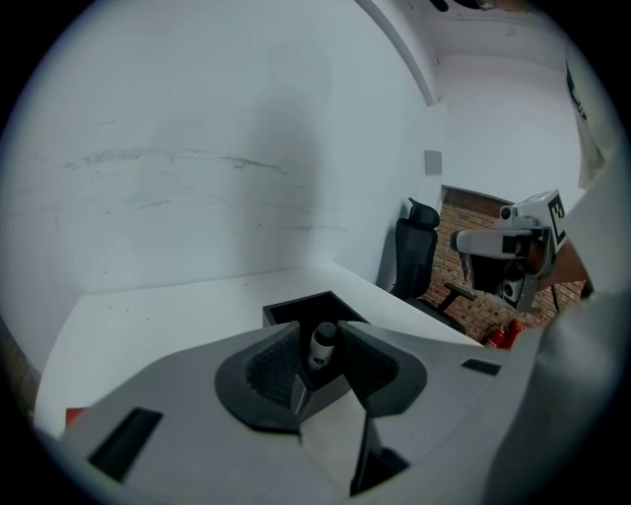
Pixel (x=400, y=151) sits 67.4 cm from the camera.
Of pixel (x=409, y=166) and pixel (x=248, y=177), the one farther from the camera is pixel (x=409, y=166).
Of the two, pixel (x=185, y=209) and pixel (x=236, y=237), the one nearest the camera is pixel (x=185, y=209).
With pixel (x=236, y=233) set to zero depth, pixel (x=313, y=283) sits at 7.8 cm.
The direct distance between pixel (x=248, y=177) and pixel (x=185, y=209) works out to 15.2 cm.
